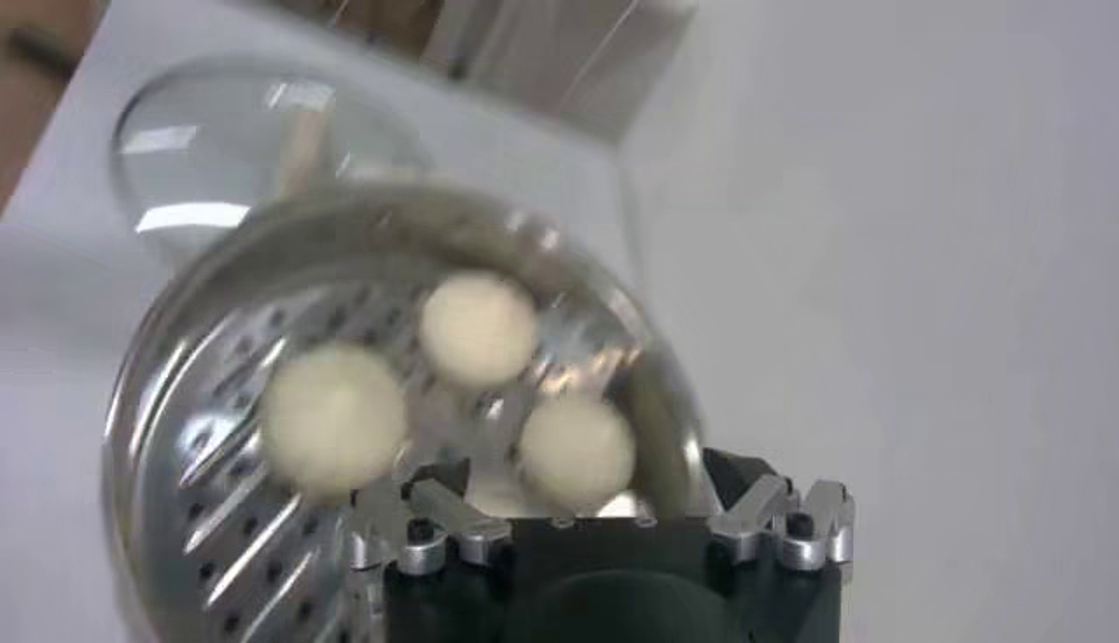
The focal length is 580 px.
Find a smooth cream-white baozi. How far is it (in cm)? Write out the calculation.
Pixel: (333, 402)
Endpoints: (333, 343), (333, 495)
Apparent span = 495 - 343 = 152 px
Physical span: about 7.5 cm
Depth = focal length * physical span / apparent span = 580 * 7.5 / 152 = 28.6 cm
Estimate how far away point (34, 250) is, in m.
0.41
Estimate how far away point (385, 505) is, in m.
0.17
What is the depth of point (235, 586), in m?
0.26
